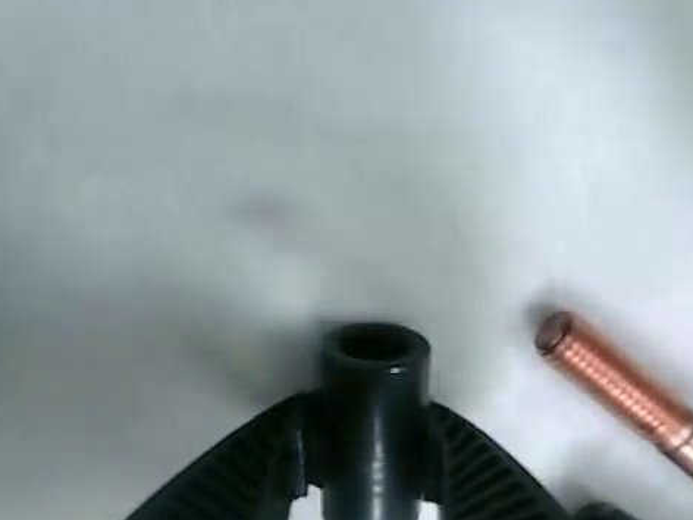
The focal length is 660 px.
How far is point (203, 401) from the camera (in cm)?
11.8
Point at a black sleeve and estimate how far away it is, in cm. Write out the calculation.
Location: (373, 375)
Edge pixels: (331, 434), (426, 434)
Span in pixels = 426 - 331 = 95 px
True span ≈ 1.7 cm
Distance = focal length * true span / span in pixels = 660 * 1.7 / 95 = 11.8 cm
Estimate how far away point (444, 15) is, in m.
0.092
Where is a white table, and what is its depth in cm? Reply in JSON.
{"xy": [119, 146], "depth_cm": 9.8}
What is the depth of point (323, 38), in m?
0.093
